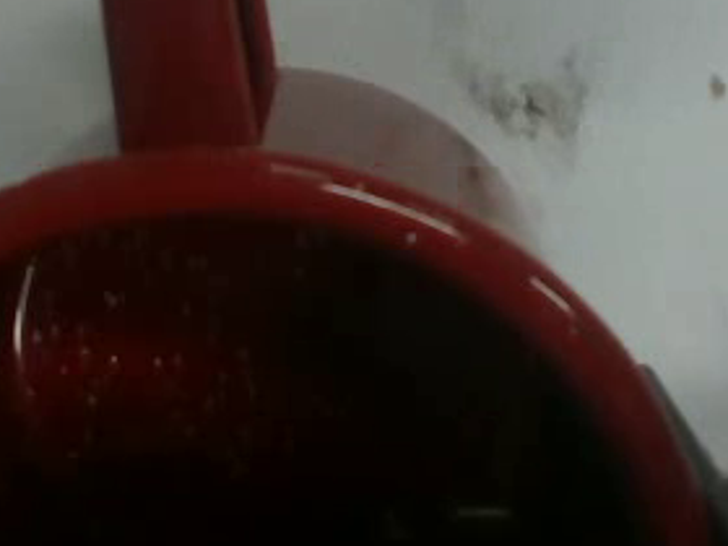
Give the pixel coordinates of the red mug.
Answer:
(201, 404)

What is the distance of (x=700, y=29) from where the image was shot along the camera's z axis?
0.822 ft

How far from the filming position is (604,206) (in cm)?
26.0

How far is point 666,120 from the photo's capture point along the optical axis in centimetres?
25.5

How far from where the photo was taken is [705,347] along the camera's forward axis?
0.264m
